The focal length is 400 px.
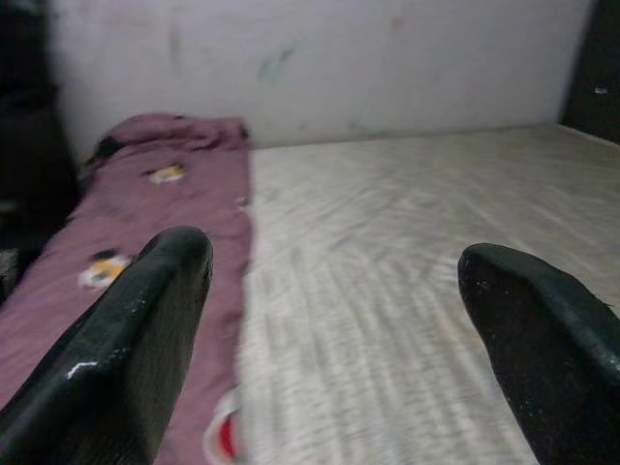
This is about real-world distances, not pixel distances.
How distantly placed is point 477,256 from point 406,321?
0.56m

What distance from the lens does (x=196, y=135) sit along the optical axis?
124.9 cm

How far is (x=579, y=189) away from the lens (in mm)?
1035

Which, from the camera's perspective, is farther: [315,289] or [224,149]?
[224,149]

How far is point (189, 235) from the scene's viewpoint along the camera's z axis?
9.4 cm

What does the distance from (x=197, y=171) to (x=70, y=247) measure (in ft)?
1.33

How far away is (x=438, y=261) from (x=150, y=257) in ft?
2.44

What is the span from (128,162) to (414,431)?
42.22 inches

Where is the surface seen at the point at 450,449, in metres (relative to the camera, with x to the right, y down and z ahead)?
(0.158, 0.246, 0.449)

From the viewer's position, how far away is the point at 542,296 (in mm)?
71

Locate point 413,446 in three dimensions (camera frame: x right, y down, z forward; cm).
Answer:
(11.6, 24.5, 45.3)

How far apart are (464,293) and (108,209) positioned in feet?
3.23

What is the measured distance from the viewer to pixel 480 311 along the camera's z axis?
3.68 inches

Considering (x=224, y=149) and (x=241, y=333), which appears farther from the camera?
(x=224, y=149)

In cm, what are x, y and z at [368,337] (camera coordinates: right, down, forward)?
(8.6, 15.9, 60.1)

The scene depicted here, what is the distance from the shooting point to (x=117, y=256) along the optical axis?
30.59 inches

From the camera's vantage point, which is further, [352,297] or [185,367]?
[352,297]

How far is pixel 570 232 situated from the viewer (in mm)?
852

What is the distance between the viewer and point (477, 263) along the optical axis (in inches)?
3.66

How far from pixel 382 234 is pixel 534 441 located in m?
0.79

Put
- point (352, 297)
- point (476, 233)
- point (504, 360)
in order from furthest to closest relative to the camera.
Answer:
point (476, 233)
point (352, 297)
point (504, 360)

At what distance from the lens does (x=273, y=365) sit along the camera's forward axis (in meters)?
0.56

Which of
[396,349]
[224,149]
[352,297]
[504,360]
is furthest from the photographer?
[224,149]
